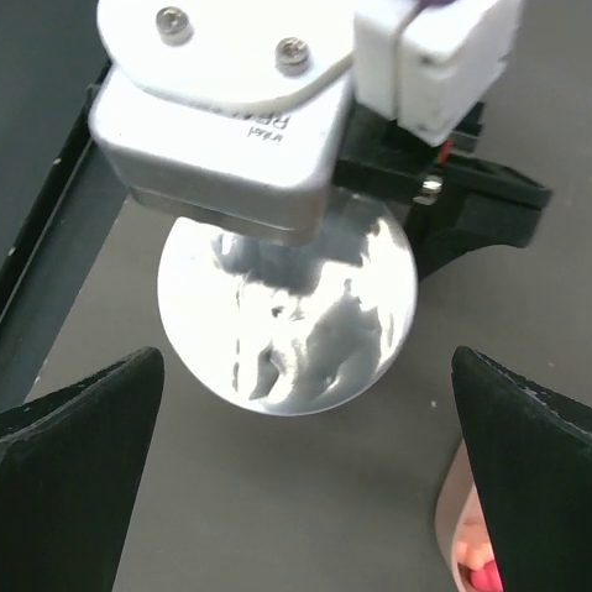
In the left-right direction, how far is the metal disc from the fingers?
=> 0.6 centimeters to the left
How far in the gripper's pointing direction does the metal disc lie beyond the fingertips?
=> 1.3 centimeters
